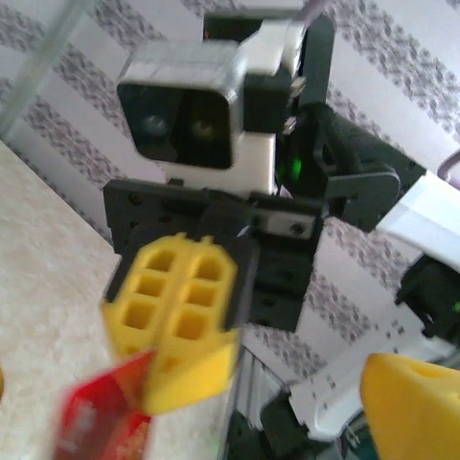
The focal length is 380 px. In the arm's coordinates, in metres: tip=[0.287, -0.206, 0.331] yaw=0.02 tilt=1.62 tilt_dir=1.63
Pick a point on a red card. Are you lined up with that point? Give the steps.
Red card: at (103, 418)
Going straight down, the gripper lands at: (106, 441)
Offset right in the picture ≈ -0.004 m
Offset up in the picture ≈ 0.005 m
Picture right, in the arm's axes = (cos(yaw), sin(yaw)) = (cos(0.02), sin(0.02)) = (1.000, 0.020)
Picture up, in the arm's axes = (-sin(yaw), cos(yaw)) = (-0.020, 1.000)
Move = offset right × picture right + offset up × picture up = -0.004 × (1.000, 0.020) + 0.005 × (-0.020, 1.000) = (-0.004, 0.005) m
Target = tip + move = (0.287, -0.206) + (-0.004, 0.005) = (0.283, -0.201) m
Distance to move = √((-0.004)² + 0.005²) = 0.006 m
Lined up (within 0.02 m)? 0.006 < 0.02, so yes
